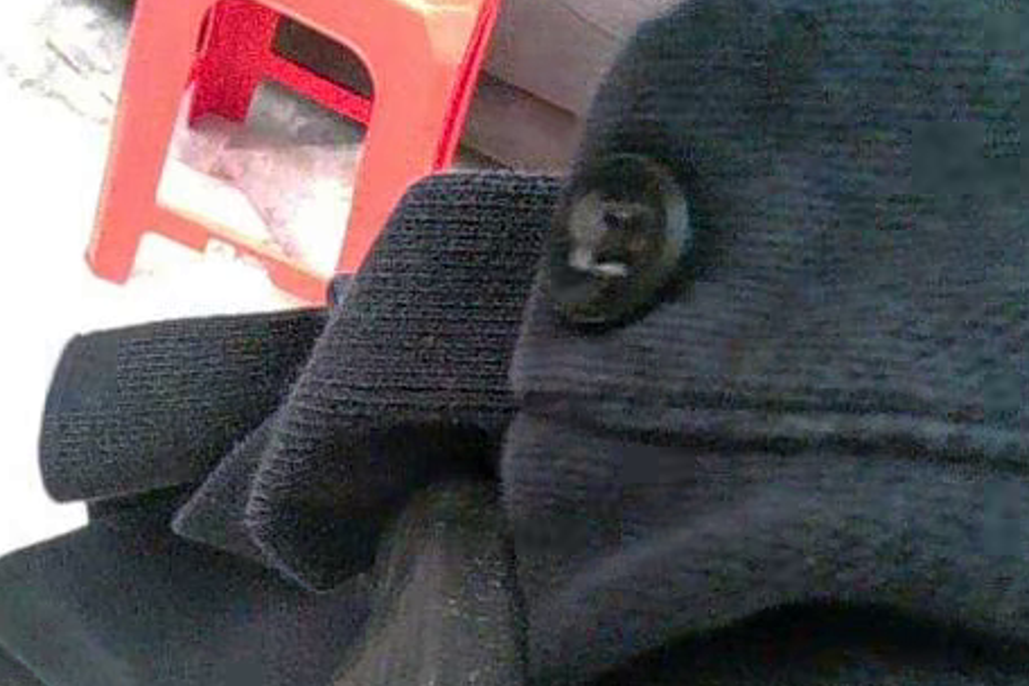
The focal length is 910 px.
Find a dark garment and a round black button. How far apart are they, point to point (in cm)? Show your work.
Dark garment: at (896, 414), depth ≈ 5.3 cm
Round black button: at (621, 244), depth ≈ 6.1 cm
Gap in the image plane ≈ 1.9 cm
Depth gap = 6.1 - 5.3 = 0.8 cm
Straight-line distance = √(gap in the image plane² + depth gap²) = √(1.9² + 0.8²) = 2.1 cm
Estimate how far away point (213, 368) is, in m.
0.12
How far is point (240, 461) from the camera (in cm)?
11.2
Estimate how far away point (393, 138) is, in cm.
76.1
